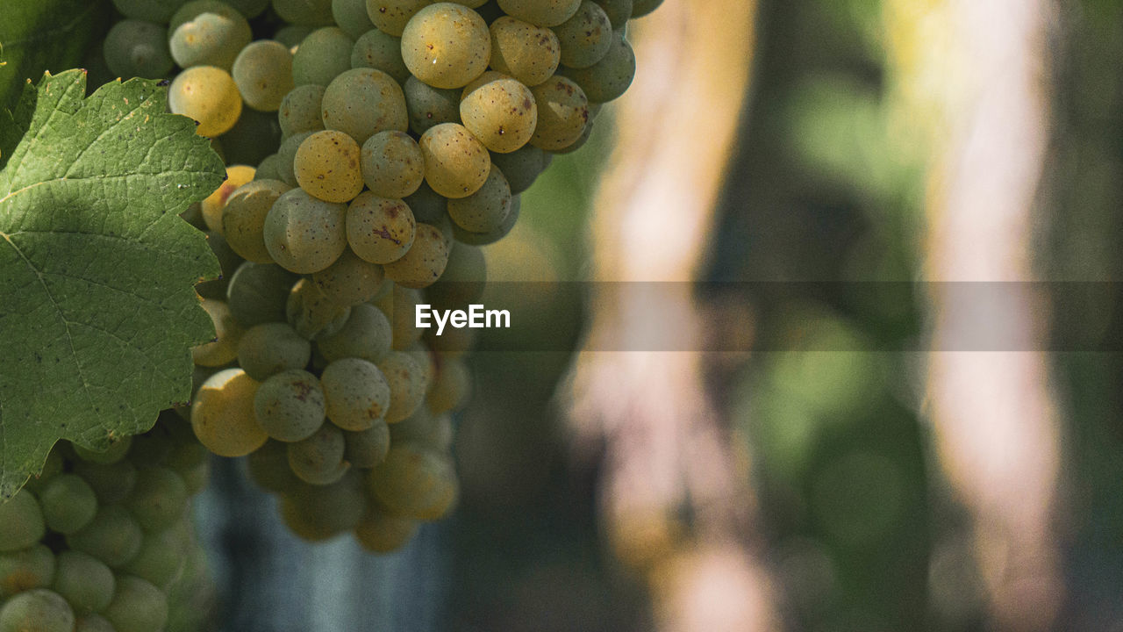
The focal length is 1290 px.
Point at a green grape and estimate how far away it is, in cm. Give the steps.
Pixel: (227, 414)
Endpoints: (223, 371), (232, 456)
Apparent size = √((232 − 223)² + (456 − 371)²) = 85 px
Real size ≈ 1.5 cm
Distance = focal length × real size / apparent size = 1290 × 1.5 / 85 = 22.8 cm
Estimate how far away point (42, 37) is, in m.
0.226
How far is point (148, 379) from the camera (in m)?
0.206
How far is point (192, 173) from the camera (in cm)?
20.7
